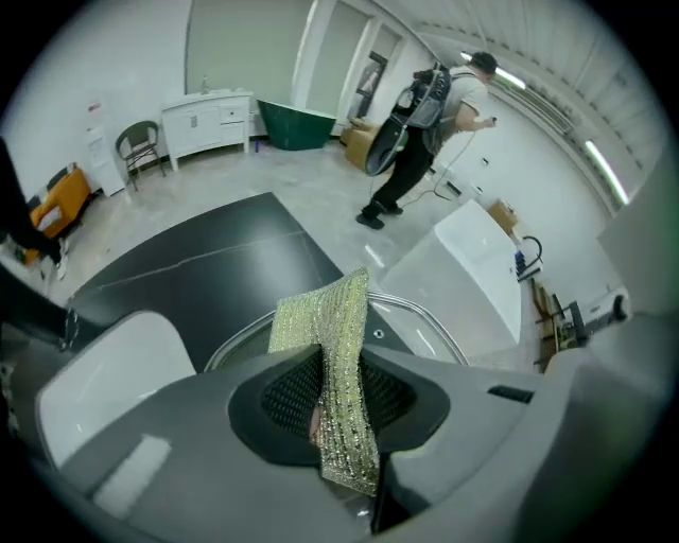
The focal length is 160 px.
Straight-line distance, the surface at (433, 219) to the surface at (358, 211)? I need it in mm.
Approx. 1232 millimeters
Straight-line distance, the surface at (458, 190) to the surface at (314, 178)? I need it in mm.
Approx. 3894 millimeters
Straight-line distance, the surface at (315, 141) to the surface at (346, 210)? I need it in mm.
Approx. 1613 millimeters
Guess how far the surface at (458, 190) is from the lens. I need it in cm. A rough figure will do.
Approx. 333 centimeters
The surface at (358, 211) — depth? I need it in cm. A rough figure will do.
Approx. 157 centimeters
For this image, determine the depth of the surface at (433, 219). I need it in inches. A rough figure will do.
Approx. 79 inches
